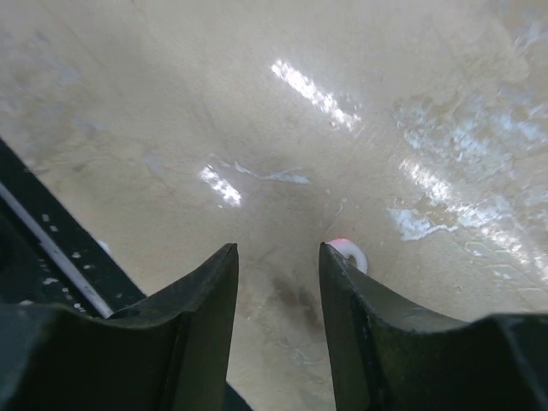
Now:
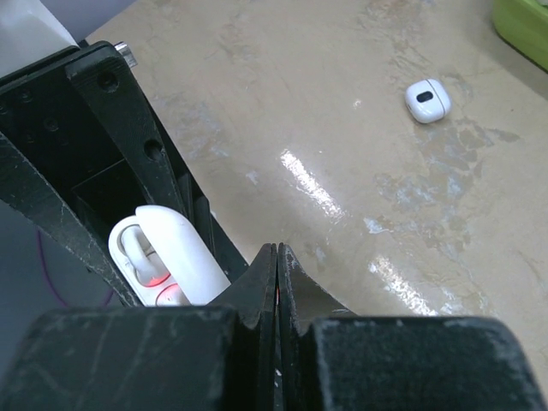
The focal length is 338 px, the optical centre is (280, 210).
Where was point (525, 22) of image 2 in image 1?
out of view
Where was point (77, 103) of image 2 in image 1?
moved
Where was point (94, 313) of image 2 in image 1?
on the gripper
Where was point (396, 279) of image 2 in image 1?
hidden
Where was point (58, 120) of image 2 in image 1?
moved
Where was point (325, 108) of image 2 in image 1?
out of view
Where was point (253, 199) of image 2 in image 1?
[163, 208]
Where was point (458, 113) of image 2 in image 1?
out of view
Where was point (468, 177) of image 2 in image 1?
out of view
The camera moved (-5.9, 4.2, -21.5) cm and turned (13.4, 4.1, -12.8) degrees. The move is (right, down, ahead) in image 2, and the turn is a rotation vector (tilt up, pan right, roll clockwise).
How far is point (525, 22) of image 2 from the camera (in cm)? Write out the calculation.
Same point in image 1: out of view, so can't triangulate
Depth ≈ 36.9 cm
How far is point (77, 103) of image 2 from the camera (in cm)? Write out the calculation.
Same point in image 1: it moved, so can't triangulate
Depth ≈ 14.4 cm
